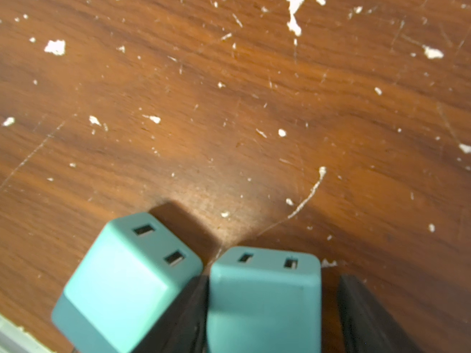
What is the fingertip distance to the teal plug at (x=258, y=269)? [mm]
approx 17 mm
